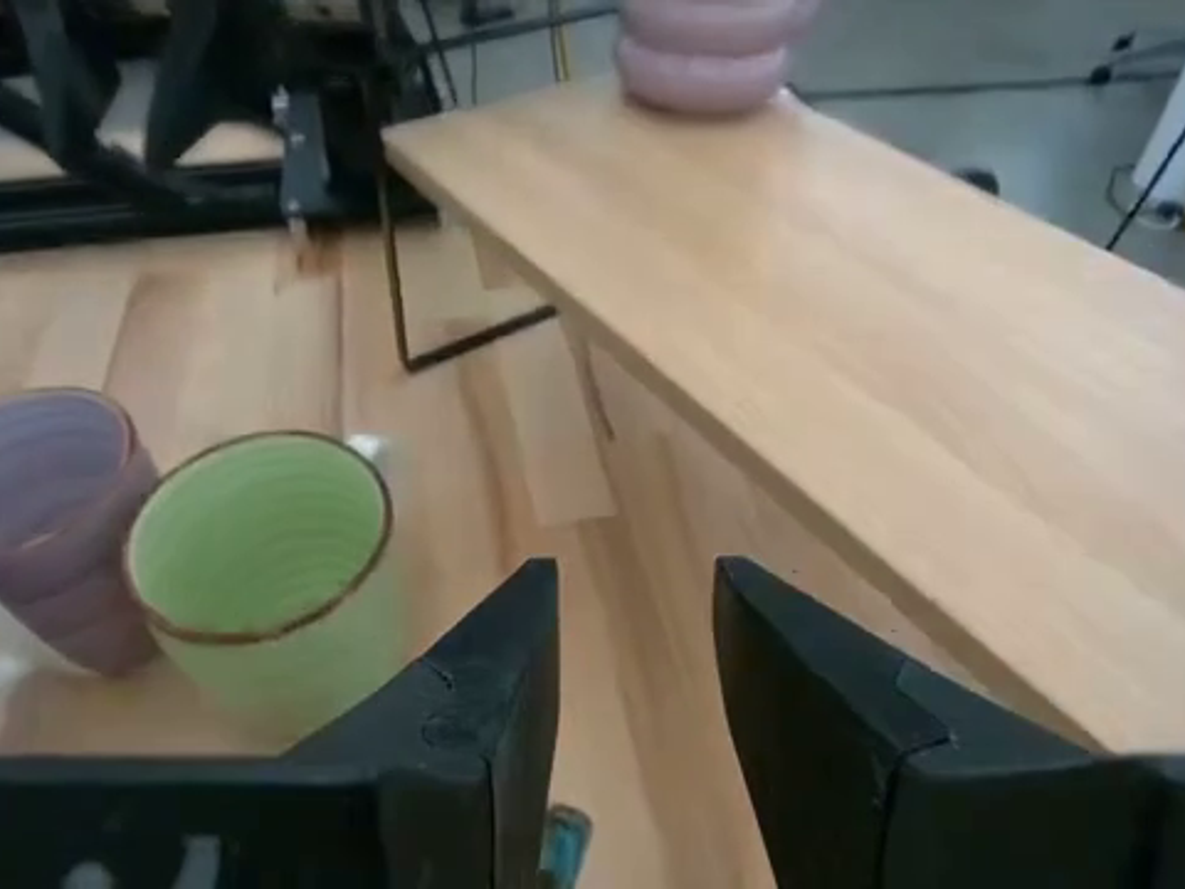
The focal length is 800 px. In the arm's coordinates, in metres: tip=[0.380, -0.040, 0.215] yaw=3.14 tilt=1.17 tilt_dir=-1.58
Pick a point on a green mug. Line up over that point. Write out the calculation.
Green mug: pixel (260, 564)
Spot straight below the gripper: (612, 819)
Gap right in the picture ≈ -0.128 m
Gap up in the picture ≈ 0.127 m
Picture right, in the arm's axes = (cos(yaw), sin(yaw)) = (cos(3.14), sin(3.14)) = (-1.000, 0.002)
Picture up, in the arm's axes = (-sin(yaw), cos(yaw)) = (-0.002, -1.000)
Move = gap right × picture right + gap up × picture up = -0.128 × (-1.000, 0.002) + 0.127 × (-0.002, -1.000) = (0.128, -0.127) m
Goal = tip + move = (0.380, -0.040) + (0.128, -0.127) = (0.508, -0.167) m
Distance to move = √(0.128² + (-0.127)²) = 0.180 m
Lined up before the move (within 0.02 m)? 0.180 ≥ 0.02, so no
